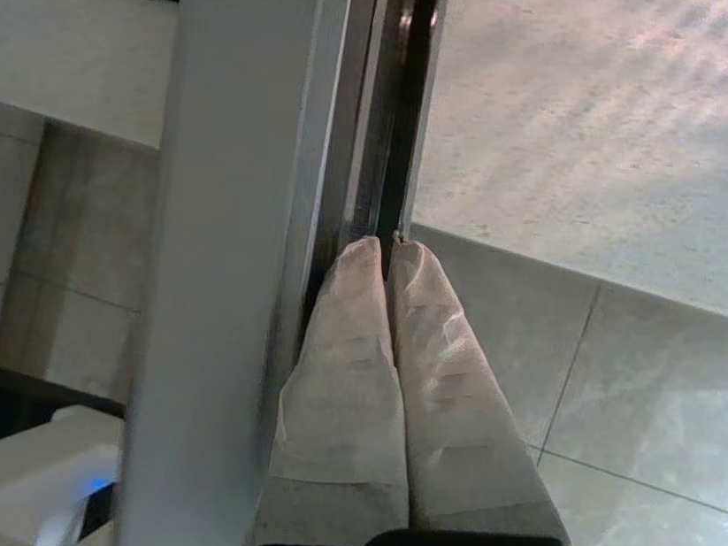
delta depth the surface at (x=106, y=315) vs the surface at (x=104, y=96)? Roughly is fine.
=> approx. 857 mm
Please tell me the depth of the surface at (x=566, y=233) as seen from the camera. Roughly is fine.
=> approx. 363 mm
Now determine: the surface at (x=88, y=255) or the surface at (x=606, y=10), which is farther from the camera?
=> the surface at (x=88, y=255)
